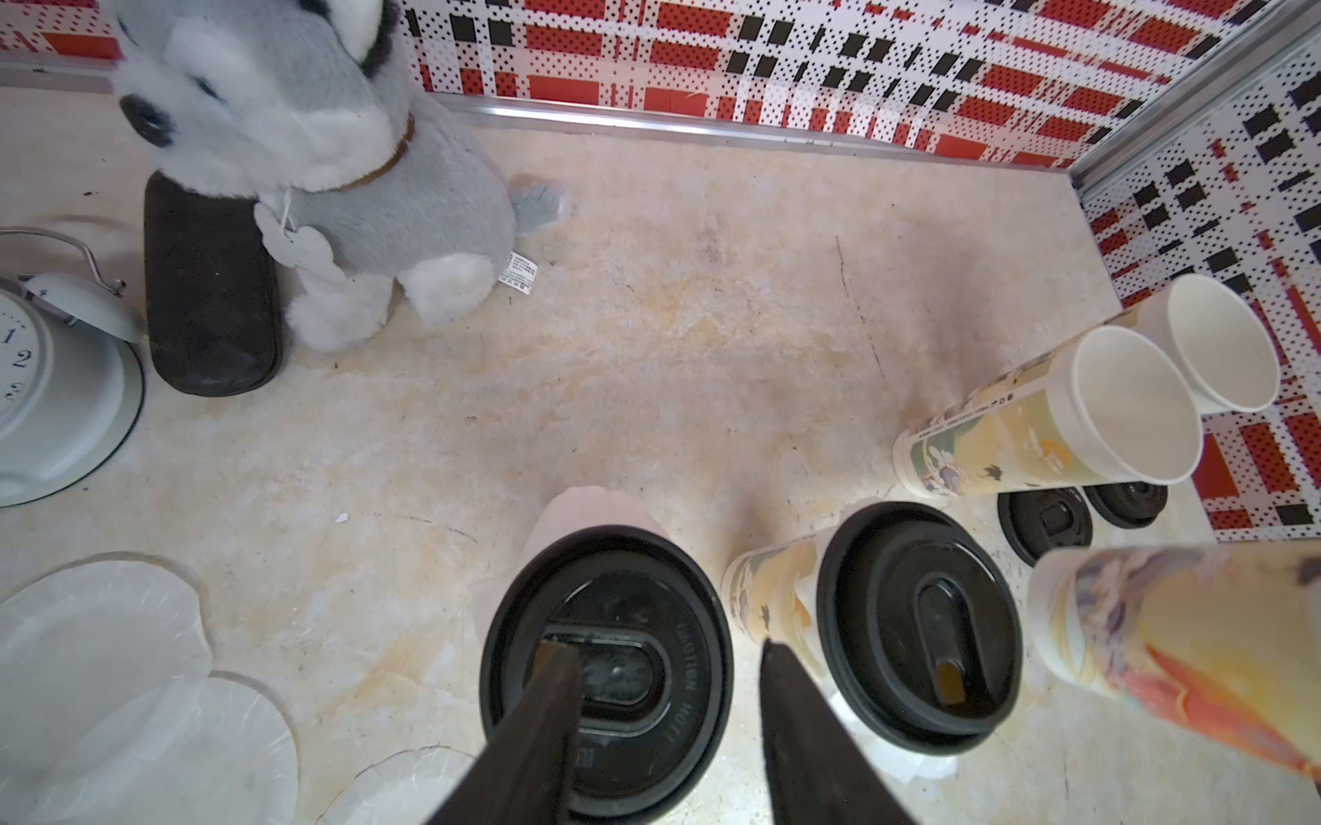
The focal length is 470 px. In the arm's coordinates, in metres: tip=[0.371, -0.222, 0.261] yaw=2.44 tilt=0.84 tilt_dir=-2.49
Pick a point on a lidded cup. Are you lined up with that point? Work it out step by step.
Lidded cup: pixel (643, 572)
Where the gripper would land if it went straight down: (622, 638)
Gap right in the picture ≈ 0.007 m
Gap up in the picture ≈ 0.019 m
Picture right, in the arm's axes = (cos(yaw), sin(yaw)) = (cos(2.44), sin(2.44)) = (-0.764, 0.645)
Picture up, in the arm's axes = (-sin(yaw), cos(yaw)) = (-0.645, -0.764)
Move = gap right × picture right + gap up × picture up = 0.007 × (-0.764, 0.645) + 0.019 × (-0.645, -0.764) = (-0.018, -0.010) m
Target = tip + move = (0.371, -0.222) + (-0.018, -0.010) = (0.353, -0.232) m
Distance to move = √((-0.018)² + (-0.010)²) = 0.021 m
Lined up (within 0.02 m)? 0.021 ≥ 0.02, so no
